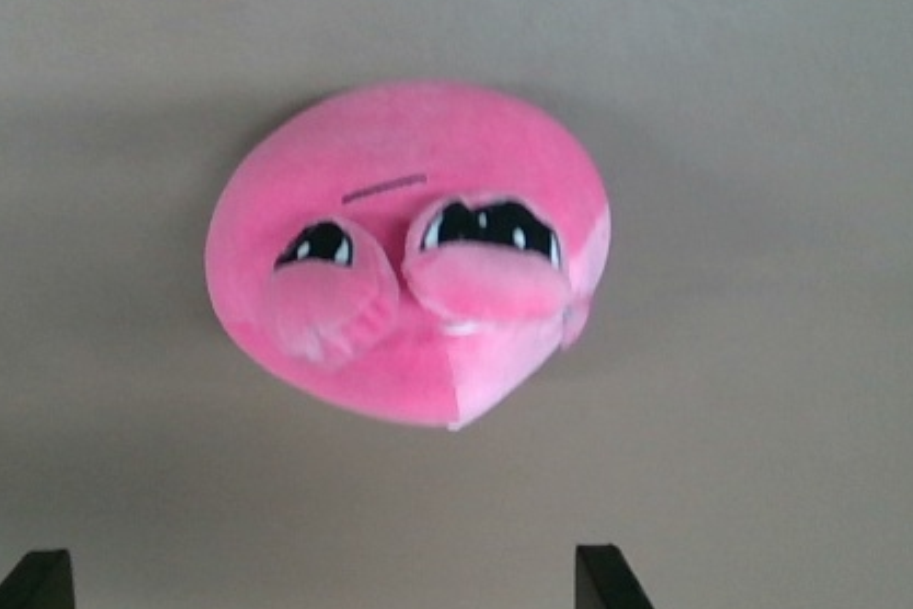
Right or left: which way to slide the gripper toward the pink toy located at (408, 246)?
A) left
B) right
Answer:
B
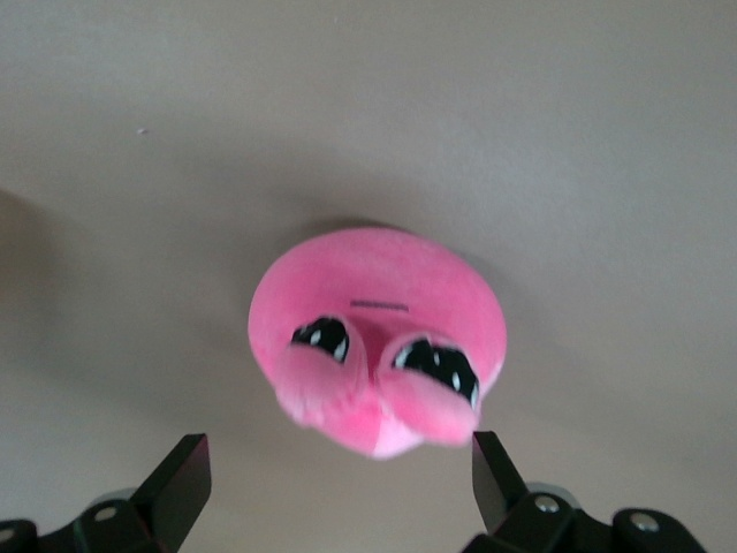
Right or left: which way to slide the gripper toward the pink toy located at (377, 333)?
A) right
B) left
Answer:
A
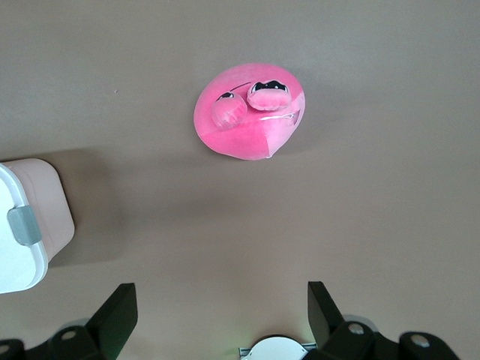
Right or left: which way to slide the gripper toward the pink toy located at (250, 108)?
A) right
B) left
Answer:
A
